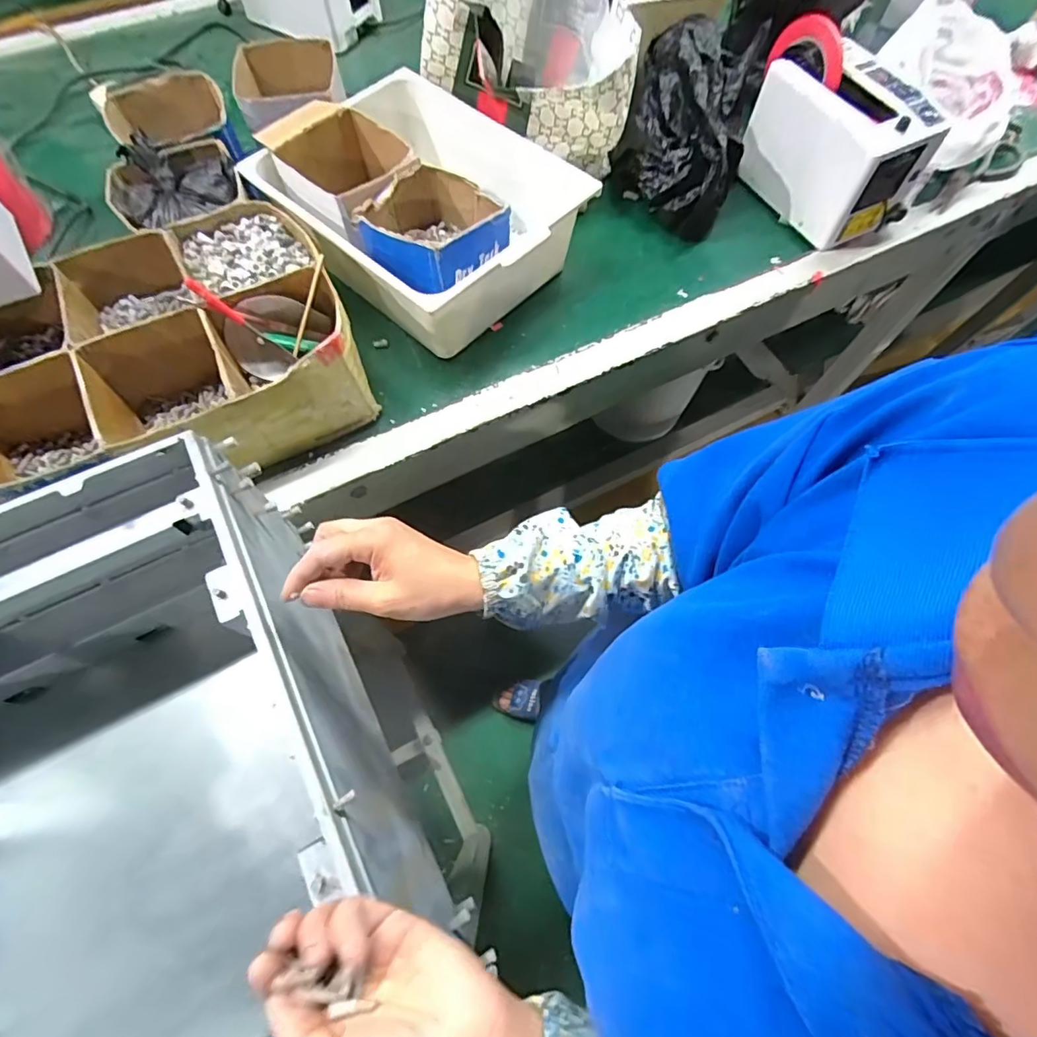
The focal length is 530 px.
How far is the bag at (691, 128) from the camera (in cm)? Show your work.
Edge pixels: (763, 21), (695, 243)
True size ≈ 34.4 cm
Size in the image = √((763 - 695)² + (243 - 21)²) = 232 px
Depth = focal length · true size / size in the image = 530 · 34.4 / 232 = 78.6 cm
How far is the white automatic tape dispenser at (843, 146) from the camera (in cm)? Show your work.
Edge pixels: (765, 67), (915, 185)
True size ≈ 26.8 cm
Size in the image = √((915 - 765)² + (185 - 67)²) = 191 px
Depth = focal length · true size / size in the image = 530 · 26.8 / 191 = 74.4 cm
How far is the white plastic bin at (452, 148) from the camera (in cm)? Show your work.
Edge pixels: (260, 149), (489, 328)
True size ≈ 38.4 cm
Size in the image = √((489 - 260)² + (328 - 149)²) = 291 px
Depth = focal length · true size / size in the image = 530 · 38.4 / 291 = 69.9 cm
